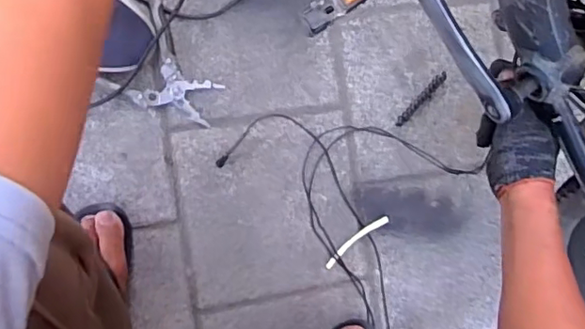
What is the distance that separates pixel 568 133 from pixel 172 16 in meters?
0.511

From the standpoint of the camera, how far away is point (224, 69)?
0.806 metres

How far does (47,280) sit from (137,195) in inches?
13.51

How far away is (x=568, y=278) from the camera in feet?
1.737

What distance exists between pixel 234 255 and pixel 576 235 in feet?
1.460

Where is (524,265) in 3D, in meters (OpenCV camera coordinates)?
(0.223, 0.097, 0.544)

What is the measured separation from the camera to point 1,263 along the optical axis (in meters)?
0.193

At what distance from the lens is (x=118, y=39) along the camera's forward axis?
28.73 inches

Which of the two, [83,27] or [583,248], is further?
[583,248]

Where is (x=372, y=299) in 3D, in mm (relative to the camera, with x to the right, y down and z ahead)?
(118, 194, 841)

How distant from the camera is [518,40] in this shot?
21.64 inches

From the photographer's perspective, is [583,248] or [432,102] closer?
[583,248]

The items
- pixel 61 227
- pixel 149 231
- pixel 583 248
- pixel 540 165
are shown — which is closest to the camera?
pixel 61 227

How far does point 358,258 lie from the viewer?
83.6 cm

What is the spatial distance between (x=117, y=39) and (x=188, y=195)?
0.226 metres

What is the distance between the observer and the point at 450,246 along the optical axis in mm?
844

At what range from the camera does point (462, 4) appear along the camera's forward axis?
836mm

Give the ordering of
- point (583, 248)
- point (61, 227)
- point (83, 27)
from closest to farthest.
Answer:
1. point (83, 27)
2. point (61, 227)
3. point (583, 248)

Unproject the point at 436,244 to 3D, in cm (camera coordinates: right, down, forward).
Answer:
(21.3, 11.7, 84.1)

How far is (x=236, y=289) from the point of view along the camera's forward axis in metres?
0.809

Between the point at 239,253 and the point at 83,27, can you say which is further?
the point at 239,253

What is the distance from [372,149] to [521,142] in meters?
0.296

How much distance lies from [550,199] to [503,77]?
145 mm
